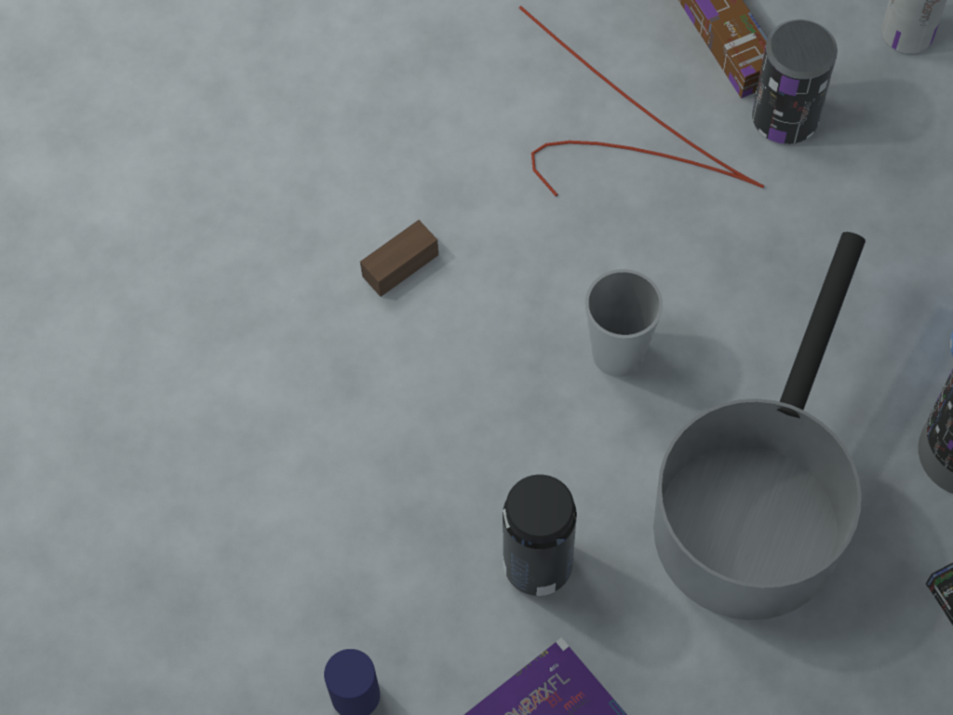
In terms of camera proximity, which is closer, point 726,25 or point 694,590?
point 694,590

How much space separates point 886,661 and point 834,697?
0.06 metres

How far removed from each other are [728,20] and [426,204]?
350 millimetres

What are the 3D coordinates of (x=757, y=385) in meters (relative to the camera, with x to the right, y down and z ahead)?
(0.257, 0.026, 1.725)

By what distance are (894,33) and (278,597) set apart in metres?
0.82

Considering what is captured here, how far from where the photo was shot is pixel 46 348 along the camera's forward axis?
175.4cm

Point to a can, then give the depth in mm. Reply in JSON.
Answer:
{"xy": [794, 81], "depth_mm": 1734}

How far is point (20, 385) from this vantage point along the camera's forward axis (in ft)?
5.70

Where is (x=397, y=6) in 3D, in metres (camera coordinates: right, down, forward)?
(-0.080, -0.356, 1.914)

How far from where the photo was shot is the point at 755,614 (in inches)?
63.58

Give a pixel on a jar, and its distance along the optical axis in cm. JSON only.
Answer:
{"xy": [539, 534], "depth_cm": 151.3}

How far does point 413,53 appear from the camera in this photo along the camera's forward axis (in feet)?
6.20

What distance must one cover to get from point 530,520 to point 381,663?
0.682 feet

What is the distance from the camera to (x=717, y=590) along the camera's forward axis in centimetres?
157.8

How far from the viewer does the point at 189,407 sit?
1.73 metres

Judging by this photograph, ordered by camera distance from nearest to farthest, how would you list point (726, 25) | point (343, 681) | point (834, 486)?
1. point (343, 681)
2. point (834, 486)
3. point (726, 25)

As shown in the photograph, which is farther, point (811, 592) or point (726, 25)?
point (726, 25)

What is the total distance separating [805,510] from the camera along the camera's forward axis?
5.470 feet

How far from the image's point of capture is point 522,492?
1.53 metres
